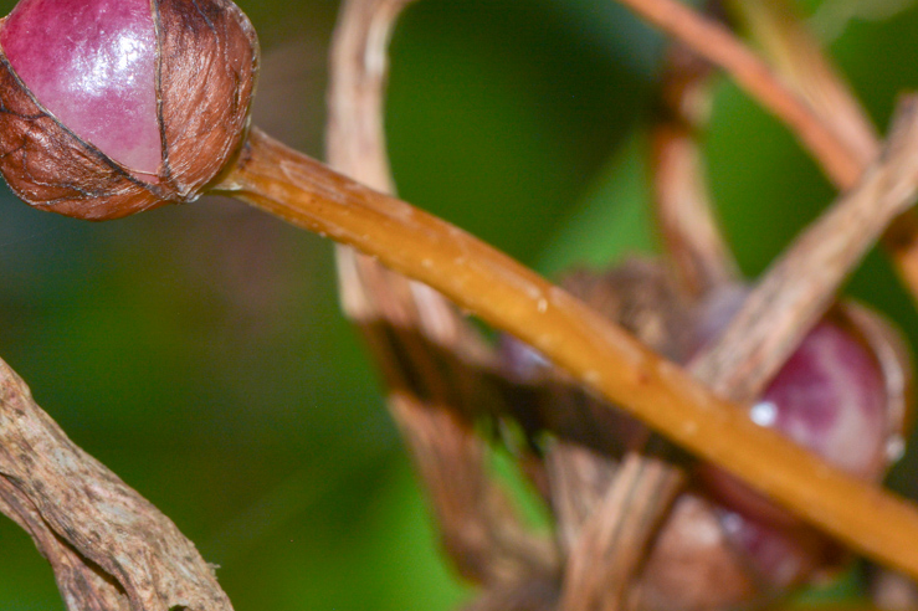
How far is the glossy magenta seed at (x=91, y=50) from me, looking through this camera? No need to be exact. approximately 8 centimetres
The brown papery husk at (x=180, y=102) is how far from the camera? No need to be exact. approximately 8 centimetres
